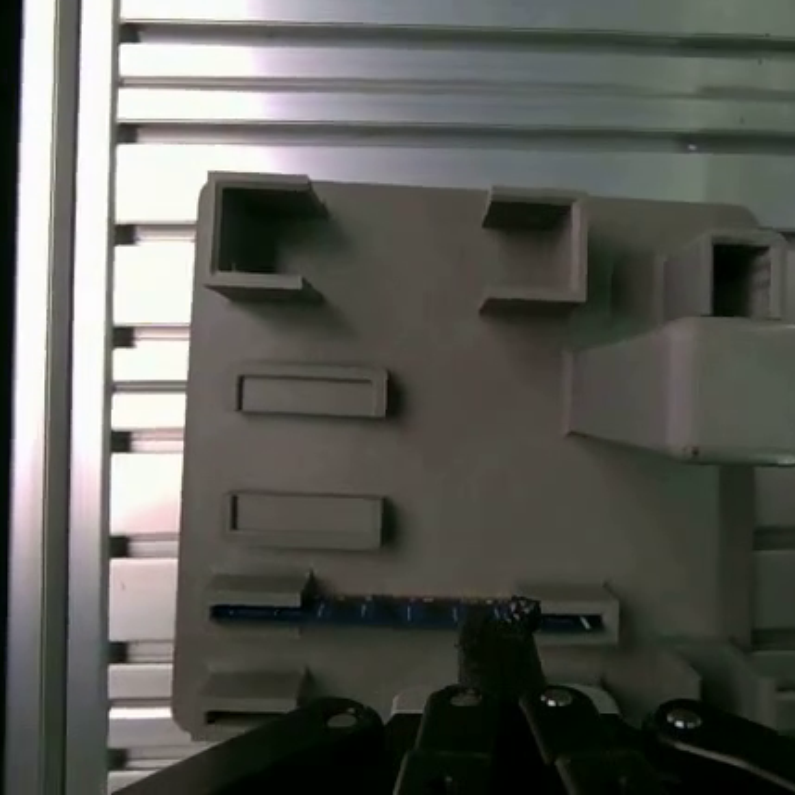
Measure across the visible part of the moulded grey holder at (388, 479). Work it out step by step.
Physical size ~ 21.4 cm
Opposite edges: (186, 453), (748, 485)
Apparent size = sqrt((748 - 186)**2 + (485 - 453)**2) = 563 px
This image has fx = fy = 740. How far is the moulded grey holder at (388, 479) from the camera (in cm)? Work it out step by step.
Distance from the camera = focal length * physical size / apparent size = 740 * 21.4 / 563 = 28.1 cm
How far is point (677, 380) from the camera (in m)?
0.14
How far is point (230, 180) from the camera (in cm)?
24.0
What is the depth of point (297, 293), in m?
0.25
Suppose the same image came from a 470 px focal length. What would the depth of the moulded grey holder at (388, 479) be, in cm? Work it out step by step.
Distance from the camera = focal length * physical size / apparent size = 470 * 21.4 / 563 = 17.9 cm
